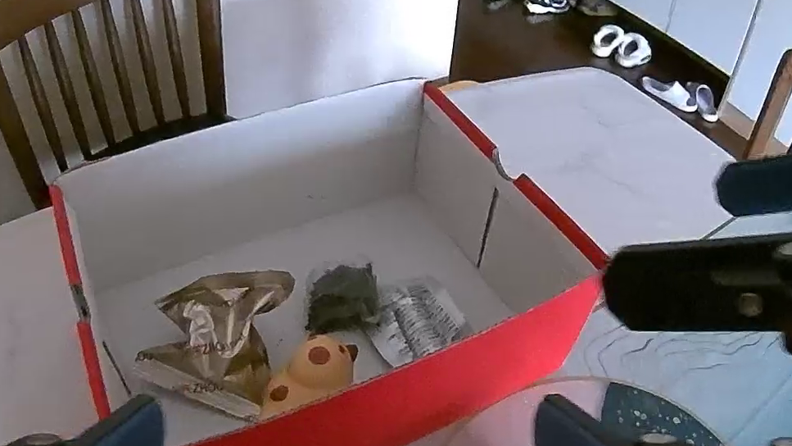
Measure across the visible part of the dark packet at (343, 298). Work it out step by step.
True size: about 4.9 cm
Opposite edges: (305, 303), (378, 294)
Size in the image = sqrt((378 - 305)^2 + (303 - 294)^2) = 74 px
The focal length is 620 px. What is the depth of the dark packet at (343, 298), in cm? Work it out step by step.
Depth = focal length * true size / size in the image = 620 * 4.9 / 74 = 41.1 cm
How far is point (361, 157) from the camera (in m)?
0.466
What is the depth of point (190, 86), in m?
1.130
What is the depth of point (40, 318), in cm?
41.7
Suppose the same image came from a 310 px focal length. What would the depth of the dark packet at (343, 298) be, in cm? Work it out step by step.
Depth = focal length * true size / size in the image = 310 * 4.9 / 74 = 20.5 cm
